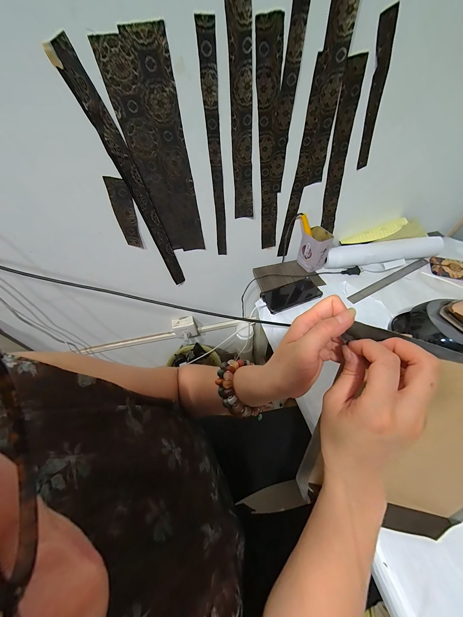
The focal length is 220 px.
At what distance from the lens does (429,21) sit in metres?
0.374

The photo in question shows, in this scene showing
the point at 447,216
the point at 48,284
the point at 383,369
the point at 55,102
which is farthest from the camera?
the point at 447,216

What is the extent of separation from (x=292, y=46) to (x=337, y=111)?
0.146 metres

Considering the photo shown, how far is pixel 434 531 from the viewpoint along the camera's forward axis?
1.062 feet

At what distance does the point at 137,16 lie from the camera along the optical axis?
31.0 cm

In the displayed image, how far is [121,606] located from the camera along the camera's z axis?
0.139 metres

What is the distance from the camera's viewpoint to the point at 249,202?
0.562 m

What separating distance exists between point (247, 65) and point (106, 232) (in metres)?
0.468

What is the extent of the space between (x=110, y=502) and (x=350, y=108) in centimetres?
72.7

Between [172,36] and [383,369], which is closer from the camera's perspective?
[383,369]

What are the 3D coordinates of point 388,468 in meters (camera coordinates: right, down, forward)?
(0.220, 0.223, 0.301)

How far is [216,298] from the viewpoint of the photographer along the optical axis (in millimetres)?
812

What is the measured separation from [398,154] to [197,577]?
2.809 feet

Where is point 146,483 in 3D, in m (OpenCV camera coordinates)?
(-0.084, 0.174, 0.215)

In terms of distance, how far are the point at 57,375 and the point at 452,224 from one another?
3.820ft

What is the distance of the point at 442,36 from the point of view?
391mm

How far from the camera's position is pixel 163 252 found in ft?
2.050

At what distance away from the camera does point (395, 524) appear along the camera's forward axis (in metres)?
0.327

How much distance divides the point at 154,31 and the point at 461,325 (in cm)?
73.6

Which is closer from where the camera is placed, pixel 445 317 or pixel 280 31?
pixel 280 31

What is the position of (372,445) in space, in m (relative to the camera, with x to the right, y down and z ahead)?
(0.111, 0.108, 0.170)

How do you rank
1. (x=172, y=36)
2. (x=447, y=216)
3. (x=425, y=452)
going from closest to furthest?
(x=425, y=452) < (x=172, y=36) < (x=447, y=216)
